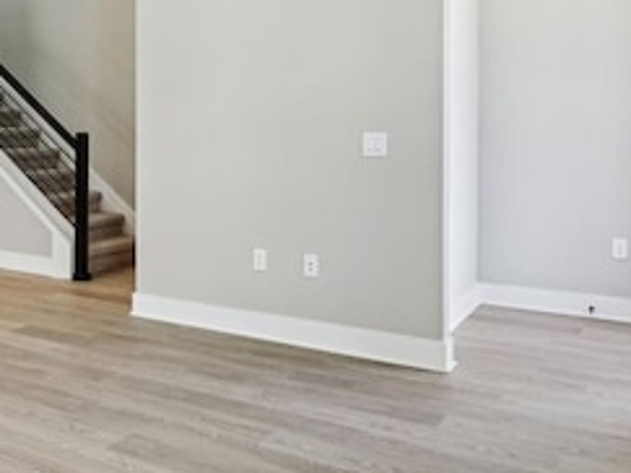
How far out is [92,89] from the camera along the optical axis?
7371 millimetres

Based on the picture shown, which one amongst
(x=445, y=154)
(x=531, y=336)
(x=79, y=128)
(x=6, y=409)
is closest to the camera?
(x=6, y=409)

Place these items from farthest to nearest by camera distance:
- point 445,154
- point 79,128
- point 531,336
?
point 79,128, point 531,336, point 445,154

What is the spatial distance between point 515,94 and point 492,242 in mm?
1026

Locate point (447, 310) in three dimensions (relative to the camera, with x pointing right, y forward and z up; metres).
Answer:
(0.63, 4.43, -0.35)

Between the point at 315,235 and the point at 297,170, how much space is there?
0.38 m

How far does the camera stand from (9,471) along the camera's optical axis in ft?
9.44

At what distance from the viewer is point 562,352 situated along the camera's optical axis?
16.0ft

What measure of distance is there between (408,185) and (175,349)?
1.56 m

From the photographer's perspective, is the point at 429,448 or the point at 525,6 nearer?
the point at 429,448

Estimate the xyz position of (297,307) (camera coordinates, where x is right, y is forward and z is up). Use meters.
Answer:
(-0.14, 4.67, -0.39)

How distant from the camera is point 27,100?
6692 millimetres

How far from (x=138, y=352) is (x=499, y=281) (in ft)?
8.77

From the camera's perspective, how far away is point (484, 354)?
15.5 ft

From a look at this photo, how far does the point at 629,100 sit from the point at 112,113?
4.30 meters

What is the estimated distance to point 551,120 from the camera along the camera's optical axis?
5616 mm

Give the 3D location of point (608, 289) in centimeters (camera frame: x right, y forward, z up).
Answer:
(176, 564, -28)

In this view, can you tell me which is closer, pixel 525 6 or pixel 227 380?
pixel 227 380

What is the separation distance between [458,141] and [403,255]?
1.14 meters

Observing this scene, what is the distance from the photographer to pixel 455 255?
17.4 ft

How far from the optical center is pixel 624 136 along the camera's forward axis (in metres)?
5.46

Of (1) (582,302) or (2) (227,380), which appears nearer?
(2) (227,380)

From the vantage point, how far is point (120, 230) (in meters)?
7.10
